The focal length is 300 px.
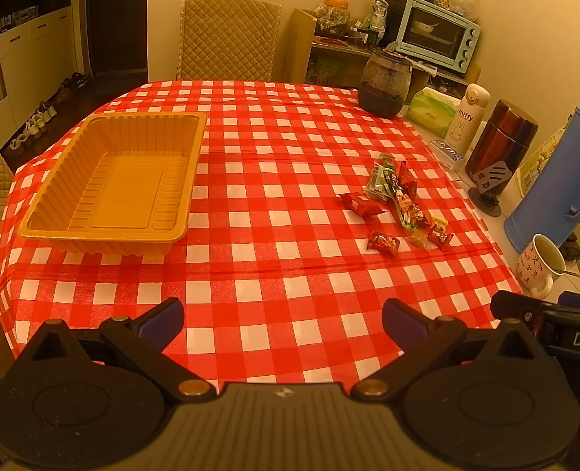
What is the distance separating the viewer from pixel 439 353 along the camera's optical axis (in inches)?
2.87

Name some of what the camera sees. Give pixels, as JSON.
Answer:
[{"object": "empty yellow plastic tray", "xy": [67, 229]}]

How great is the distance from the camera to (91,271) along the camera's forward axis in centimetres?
30.8

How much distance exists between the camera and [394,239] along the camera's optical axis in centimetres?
41.0

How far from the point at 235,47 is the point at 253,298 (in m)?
1.219

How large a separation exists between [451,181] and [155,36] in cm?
149.7

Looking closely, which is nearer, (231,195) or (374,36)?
(231,195)

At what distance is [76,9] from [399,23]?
2963mm

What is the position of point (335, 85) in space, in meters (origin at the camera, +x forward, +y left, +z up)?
(1.509, -0.251, 0.819)

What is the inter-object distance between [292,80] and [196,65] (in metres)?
0.454

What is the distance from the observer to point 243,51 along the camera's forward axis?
1.156m

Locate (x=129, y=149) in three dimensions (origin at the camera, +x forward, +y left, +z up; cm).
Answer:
(46.0, 27.7, 14.8)

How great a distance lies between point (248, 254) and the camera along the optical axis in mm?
370

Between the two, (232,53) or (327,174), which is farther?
(232,53)

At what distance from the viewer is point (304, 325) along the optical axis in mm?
319

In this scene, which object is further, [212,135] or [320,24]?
[320,24]

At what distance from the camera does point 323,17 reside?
3.683 ft

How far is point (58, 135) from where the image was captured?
1.710 meters
